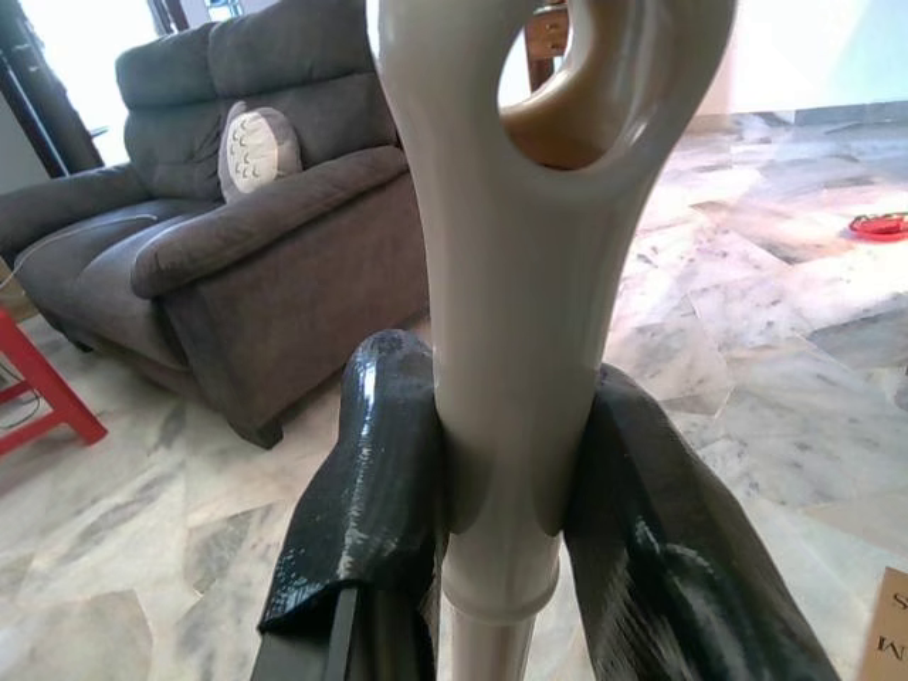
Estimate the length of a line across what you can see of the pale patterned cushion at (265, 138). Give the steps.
Physical size ≈ 21.4 cm
Edges: (218, 159), (293, 127)
Size in the image = √((293 - 218)² + (159 - 127)²) = 82 px
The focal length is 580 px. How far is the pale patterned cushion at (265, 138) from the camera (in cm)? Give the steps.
Depth = focal length × physical size / size in the image = 580 × 21.4 / 82 = 151.4 cm
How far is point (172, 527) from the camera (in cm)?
119.1
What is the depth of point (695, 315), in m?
1.479
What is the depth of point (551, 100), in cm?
6.4
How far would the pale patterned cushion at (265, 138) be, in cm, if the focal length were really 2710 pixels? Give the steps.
Depth = focal length × physical size / size in the image = 2710 × 21.4 / 82 = 707.2 cm
